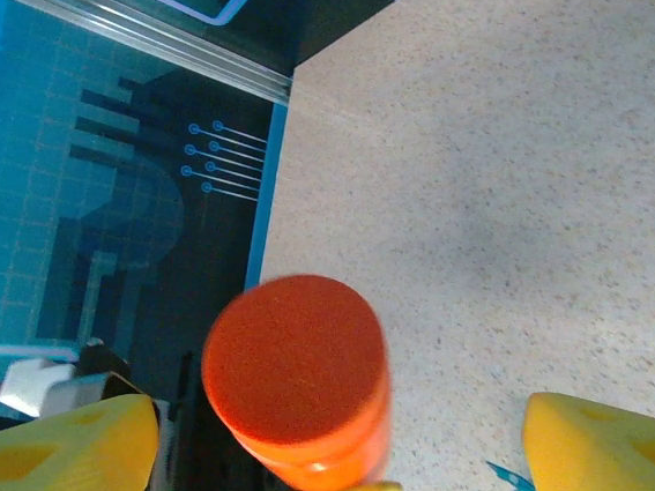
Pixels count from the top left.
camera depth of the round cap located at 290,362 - 4.8 in
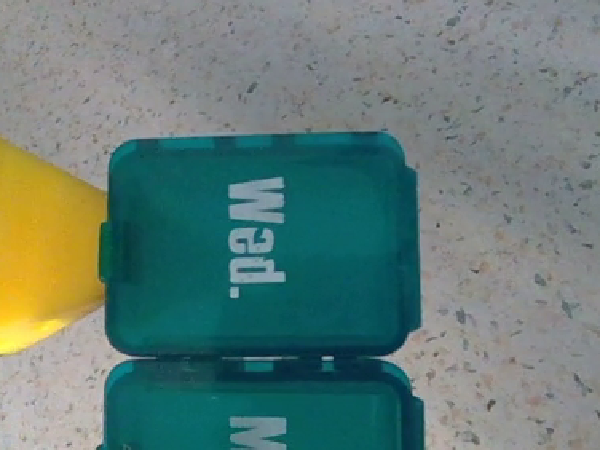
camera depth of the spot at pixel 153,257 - 3.1 in
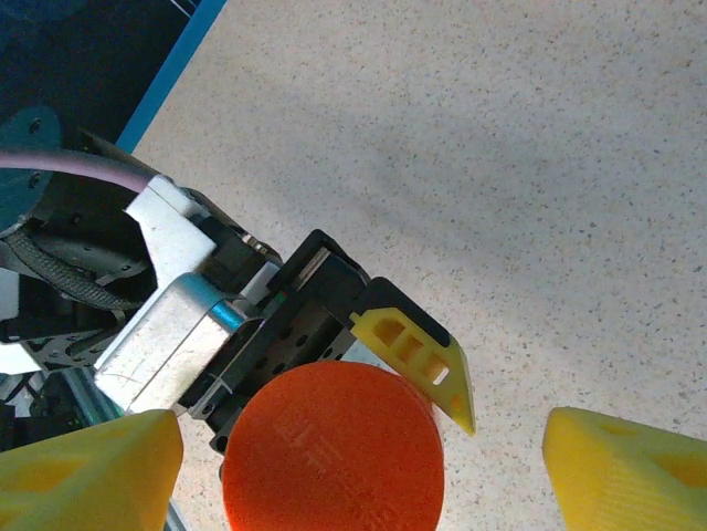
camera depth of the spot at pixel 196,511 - 17.2 in
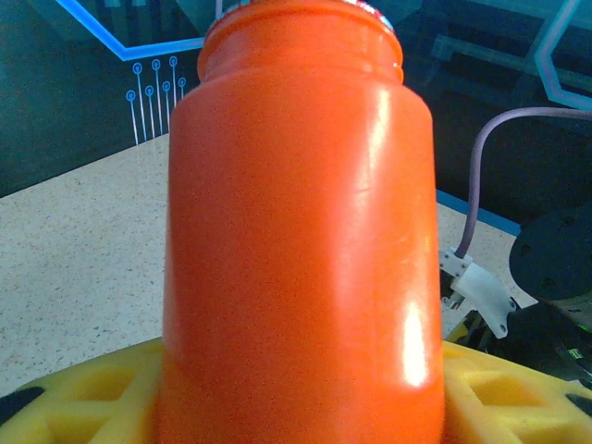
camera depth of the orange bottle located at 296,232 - 1.9 in
